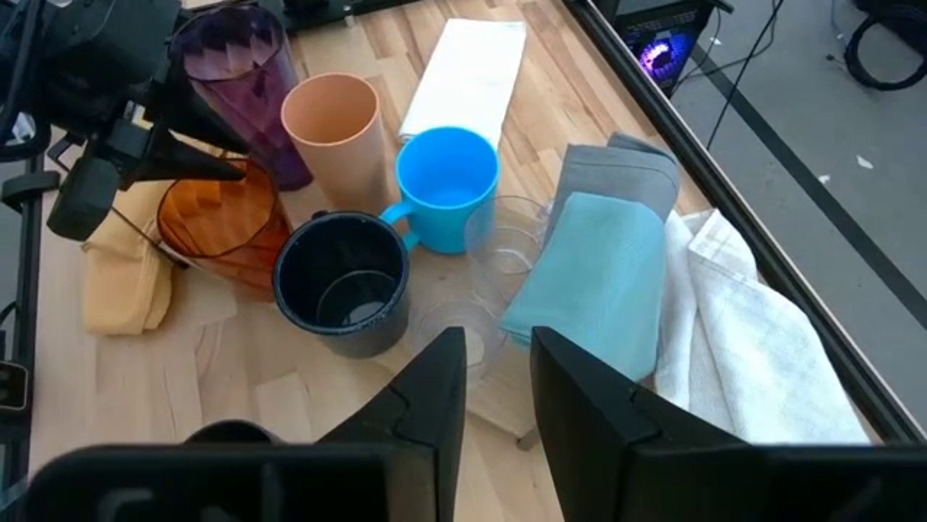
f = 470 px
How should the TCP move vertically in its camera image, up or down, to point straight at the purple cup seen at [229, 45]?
up

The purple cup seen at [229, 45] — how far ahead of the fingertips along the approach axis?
~33.0 centimeters

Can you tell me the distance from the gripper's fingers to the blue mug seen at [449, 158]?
~35.1 centimeters

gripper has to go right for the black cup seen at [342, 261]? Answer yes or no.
no

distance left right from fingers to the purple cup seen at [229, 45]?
left by 20.3 centimeters

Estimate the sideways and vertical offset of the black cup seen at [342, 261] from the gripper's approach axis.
left by 12.0 centimeters, down by 9.3 centimeters

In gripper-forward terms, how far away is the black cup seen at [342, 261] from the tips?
~30.8 centimeters

